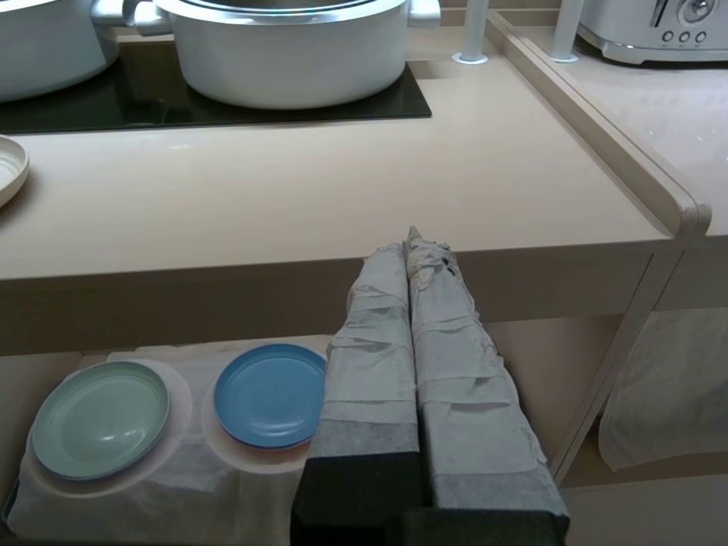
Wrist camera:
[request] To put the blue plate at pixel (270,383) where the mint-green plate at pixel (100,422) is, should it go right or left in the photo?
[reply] left
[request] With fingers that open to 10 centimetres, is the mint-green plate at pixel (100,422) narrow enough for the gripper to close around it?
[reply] No.
